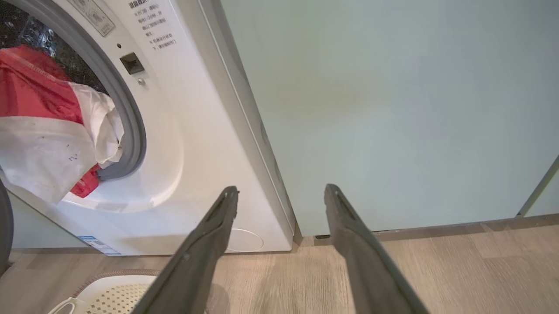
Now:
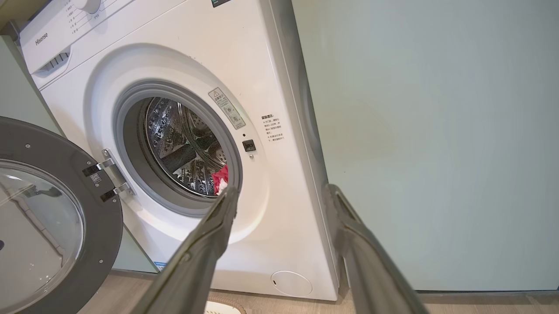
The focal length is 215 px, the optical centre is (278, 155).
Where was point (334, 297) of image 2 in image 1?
[289, 247]
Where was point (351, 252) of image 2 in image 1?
on the gripper
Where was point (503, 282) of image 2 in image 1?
[466, 215]
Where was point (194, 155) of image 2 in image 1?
hidden
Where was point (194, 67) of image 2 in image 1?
out of view
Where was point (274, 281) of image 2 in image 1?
hidden
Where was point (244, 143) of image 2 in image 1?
[124, 60]
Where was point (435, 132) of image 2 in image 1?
[410, 17]
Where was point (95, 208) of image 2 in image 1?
out of view
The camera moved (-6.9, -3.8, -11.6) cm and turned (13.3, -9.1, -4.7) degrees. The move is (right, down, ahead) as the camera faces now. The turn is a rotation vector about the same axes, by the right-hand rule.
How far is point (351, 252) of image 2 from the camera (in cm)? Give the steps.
Match in image 1: it moves with the camera, so can't triangulate
Depth ≈ 7.5 cm
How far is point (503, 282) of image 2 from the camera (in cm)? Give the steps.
Match in image 1: (466, 215)
Lens distortion: too large to triangulate
Depth ≈ 40.4 cm
